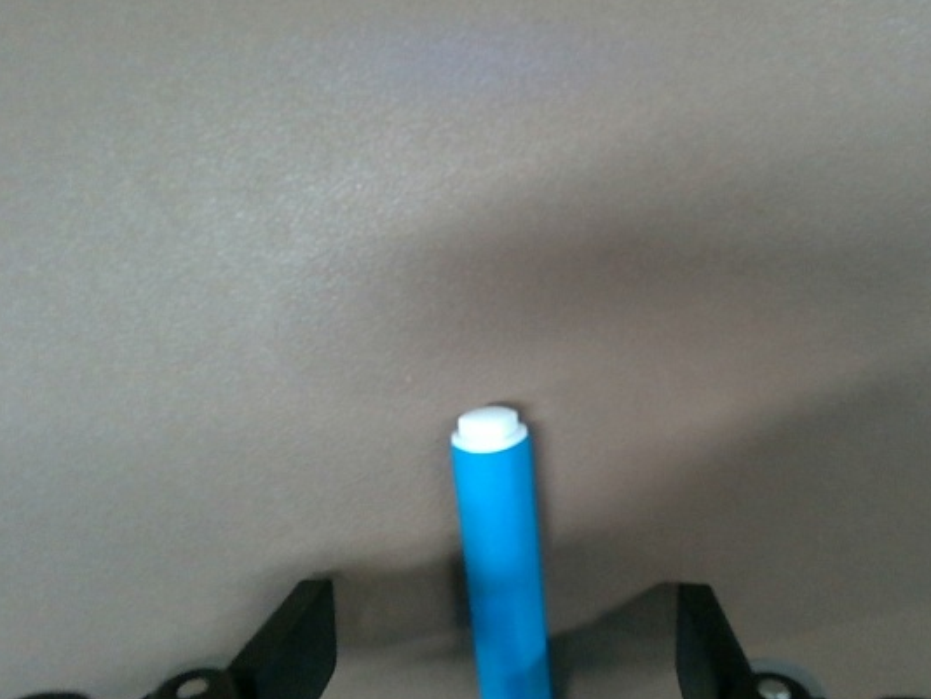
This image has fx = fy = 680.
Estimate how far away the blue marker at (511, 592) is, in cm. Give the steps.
Actual span ≈ 1.7 cm
Opposite edges: (467, 596), (545, 589)
Span in pixels = sqrt((545 - 467)^2 + (596 - 589)^2) = 78 px
Distance = focal length * actual span / span in pixels = 680 * 1.7 / 78 = 14.8 cm
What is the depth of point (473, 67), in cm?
13.1
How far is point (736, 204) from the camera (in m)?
0.136
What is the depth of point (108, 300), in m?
0.140
